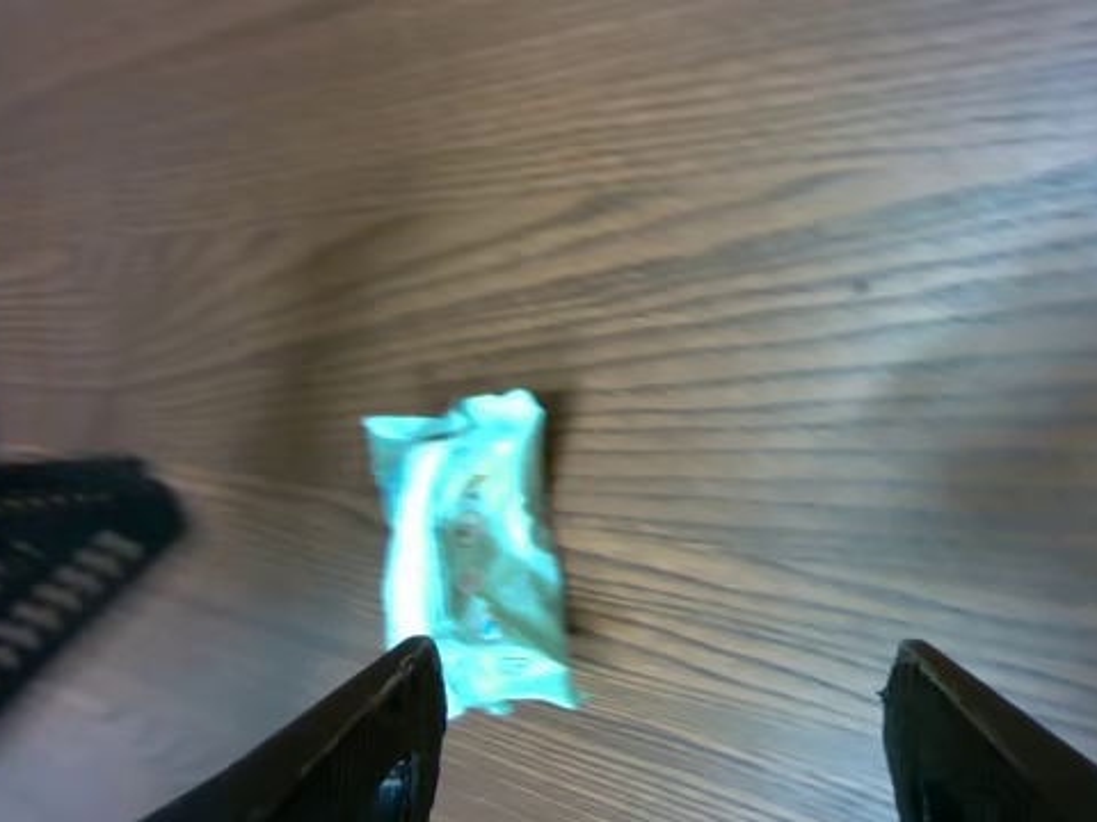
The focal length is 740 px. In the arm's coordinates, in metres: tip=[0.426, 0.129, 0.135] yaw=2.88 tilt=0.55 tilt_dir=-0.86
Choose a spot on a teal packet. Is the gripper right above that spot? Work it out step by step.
Teal packet: at (471, 571)
Spot straight below the gripper: (878, 469)
Error right in the picture ~ -0.139 m
Error up in the picture ~ -0.049 m
Picture right, in the arm's axes = (cos(yaw), sin(yaw)) = (cos(2.88), sin(2.88)) = (-0.966, 0.259)
Picture up, in the arm's axes = (-sin(yaw), cos(yaw)) = (-0.259, -0.966)
Move = error right * picture right + error up * picture up = -0.139 * (-0.966, 0.259) + (-0.049) * (-0.259, -0.966) = (0.147, 0.011) m
New position = tip + move = (0.426, 0.129) + (0.147, 0.011) = (0.573, 0.140) m
Distance to move = sqrt(0.147**2 + 0.011**2) = 0.147 m
Lined up (within 0.02 m)? 0.147 >= 0.02, so no
